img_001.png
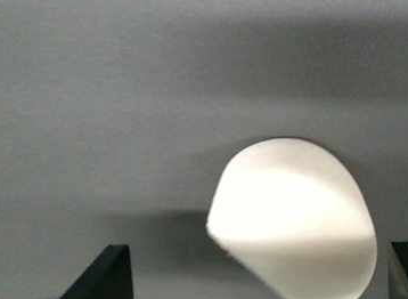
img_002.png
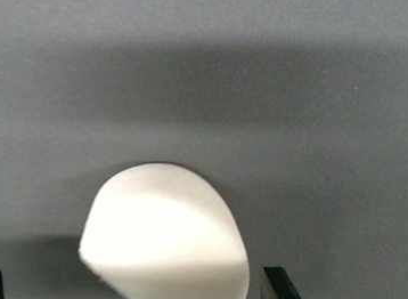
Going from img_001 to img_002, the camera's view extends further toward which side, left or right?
right

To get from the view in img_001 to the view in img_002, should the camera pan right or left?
right

